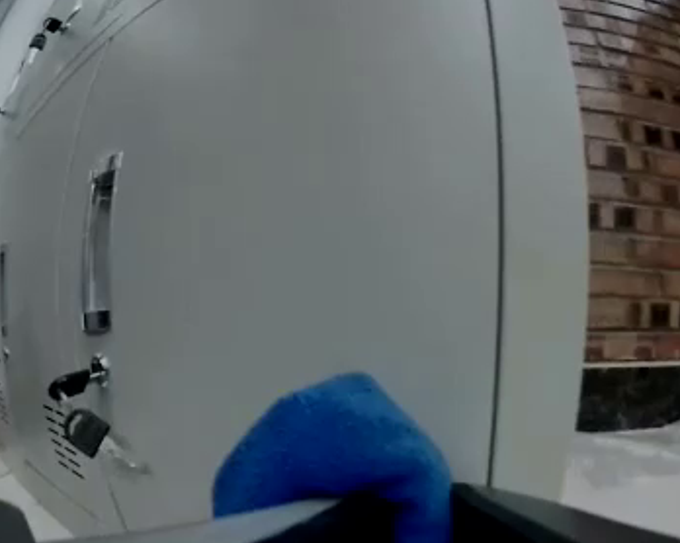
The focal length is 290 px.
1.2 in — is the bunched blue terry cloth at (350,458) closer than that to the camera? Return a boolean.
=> false
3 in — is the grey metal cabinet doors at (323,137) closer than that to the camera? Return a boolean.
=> false
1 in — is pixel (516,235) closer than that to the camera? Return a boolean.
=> false
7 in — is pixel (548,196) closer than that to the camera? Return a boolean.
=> true
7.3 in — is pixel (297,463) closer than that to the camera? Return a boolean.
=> true
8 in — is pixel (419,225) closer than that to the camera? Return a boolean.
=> true
